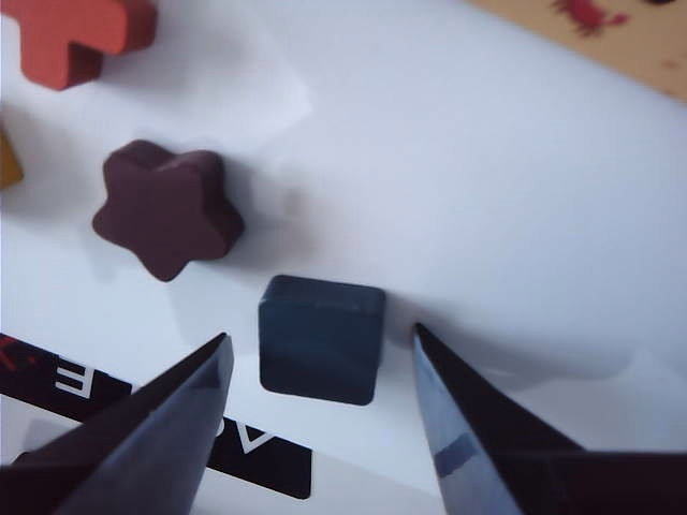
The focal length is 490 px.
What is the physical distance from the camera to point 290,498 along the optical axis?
0.240 metres

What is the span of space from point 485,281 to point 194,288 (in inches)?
3.03

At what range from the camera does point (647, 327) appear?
0.121 metres

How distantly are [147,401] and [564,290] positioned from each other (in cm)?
9.4

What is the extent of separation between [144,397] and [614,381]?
117 mm

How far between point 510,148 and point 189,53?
0.229 feet

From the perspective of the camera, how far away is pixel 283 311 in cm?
11.7

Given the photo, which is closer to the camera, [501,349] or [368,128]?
[368,128]

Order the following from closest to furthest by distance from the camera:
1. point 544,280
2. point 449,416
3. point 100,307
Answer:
1. point 449,416
2. point 544,280
3. point 100,307

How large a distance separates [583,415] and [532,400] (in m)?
0.015

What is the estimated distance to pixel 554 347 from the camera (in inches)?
5.04

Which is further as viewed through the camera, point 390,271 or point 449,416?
point 390,271

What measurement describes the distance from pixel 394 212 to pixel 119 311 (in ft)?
0.282

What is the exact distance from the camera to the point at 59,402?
22.6cm

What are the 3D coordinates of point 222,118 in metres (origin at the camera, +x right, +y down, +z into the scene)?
(-0.028, -0.030, 0.108)

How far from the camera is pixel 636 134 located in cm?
9.7

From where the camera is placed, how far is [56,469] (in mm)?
63

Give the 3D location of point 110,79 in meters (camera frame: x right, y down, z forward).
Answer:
(-0.052, -0.038, 0.107)

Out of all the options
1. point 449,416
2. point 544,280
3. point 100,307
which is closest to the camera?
point 449,416

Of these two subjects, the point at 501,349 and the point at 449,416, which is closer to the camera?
the point at 449,416

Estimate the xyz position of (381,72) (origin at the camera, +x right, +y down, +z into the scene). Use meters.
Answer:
(0.006, -0.037, 0.098)

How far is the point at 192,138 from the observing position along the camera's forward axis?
112 millimetres

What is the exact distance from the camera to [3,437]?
24.3cm
